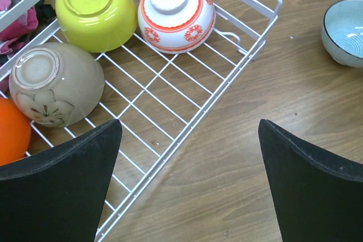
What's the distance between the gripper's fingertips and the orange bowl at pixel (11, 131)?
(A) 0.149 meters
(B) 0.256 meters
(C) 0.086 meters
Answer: B
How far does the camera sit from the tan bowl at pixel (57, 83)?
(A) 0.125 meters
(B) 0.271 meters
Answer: B
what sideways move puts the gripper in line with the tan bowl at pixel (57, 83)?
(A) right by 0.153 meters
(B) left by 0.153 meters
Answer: B
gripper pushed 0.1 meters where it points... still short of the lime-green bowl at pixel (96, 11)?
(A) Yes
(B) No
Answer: A
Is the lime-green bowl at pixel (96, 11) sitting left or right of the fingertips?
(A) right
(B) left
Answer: B
